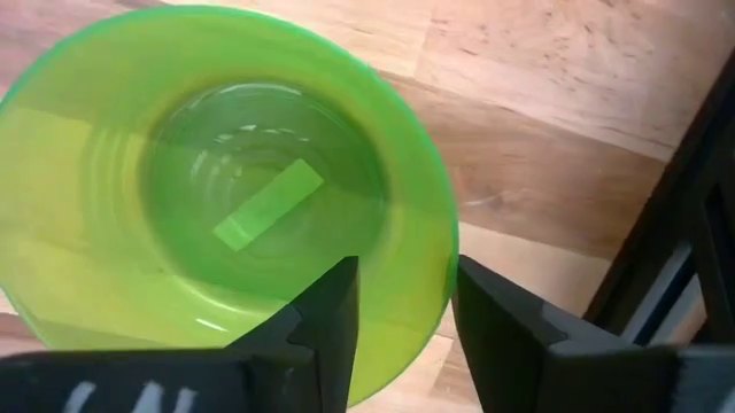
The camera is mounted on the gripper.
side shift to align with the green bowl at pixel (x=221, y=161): left: 6.2cm
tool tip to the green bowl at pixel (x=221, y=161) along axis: 2.8cm
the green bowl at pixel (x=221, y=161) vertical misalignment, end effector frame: up: 2.6cm
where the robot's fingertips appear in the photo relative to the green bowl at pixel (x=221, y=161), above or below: below
